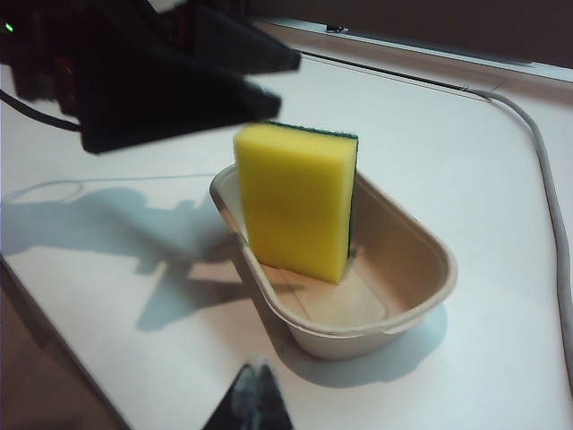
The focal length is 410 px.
the sponge distance to camera	23.6 cm
the white container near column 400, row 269 distance to camera	27.3 cm
the white container left/right of gripper	right
